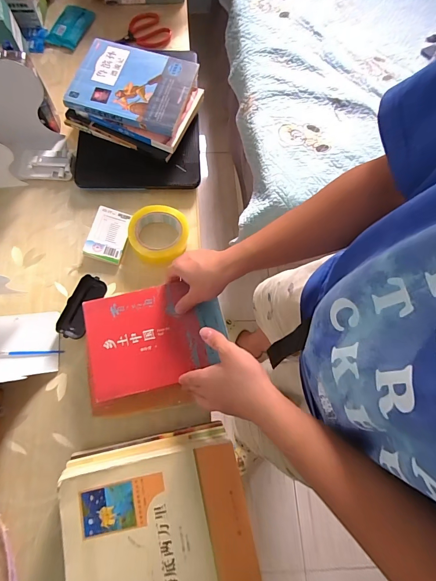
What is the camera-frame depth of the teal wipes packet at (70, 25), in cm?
77.7
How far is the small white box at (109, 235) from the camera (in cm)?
60.3
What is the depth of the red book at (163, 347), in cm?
49.1
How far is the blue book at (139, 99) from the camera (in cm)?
61.8
